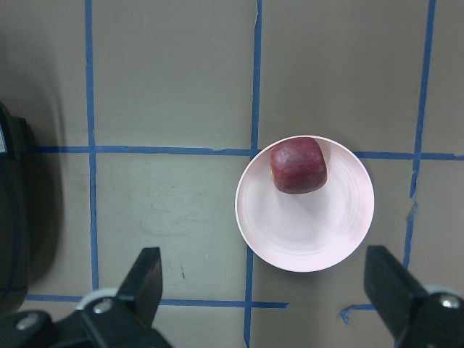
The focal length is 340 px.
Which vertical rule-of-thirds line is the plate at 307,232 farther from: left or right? left
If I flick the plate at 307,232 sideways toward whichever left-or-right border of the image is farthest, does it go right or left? left
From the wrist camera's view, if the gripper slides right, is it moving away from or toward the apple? toward
